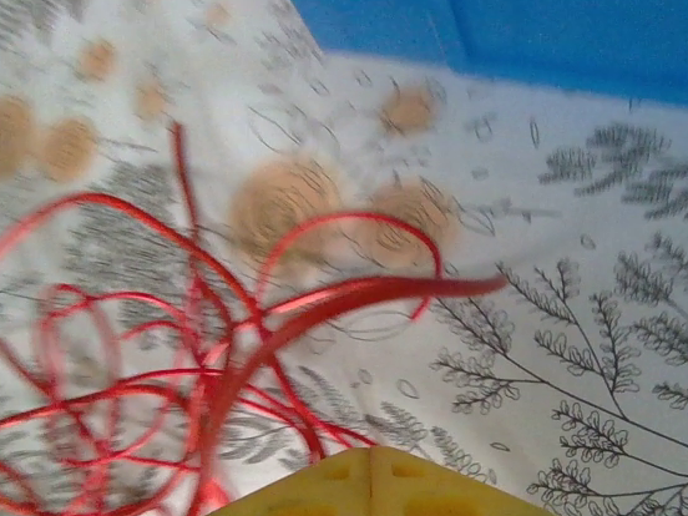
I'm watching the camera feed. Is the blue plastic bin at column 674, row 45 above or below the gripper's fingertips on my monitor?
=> above
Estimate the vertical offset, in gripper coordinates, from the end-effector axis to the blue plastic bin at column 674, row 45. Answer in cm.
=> 7 centimeters up
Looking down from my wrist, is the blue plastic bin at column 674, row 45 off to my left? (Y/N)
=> N
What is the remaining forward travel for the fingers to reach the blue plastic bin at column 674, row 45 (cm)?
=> 4 centimeters
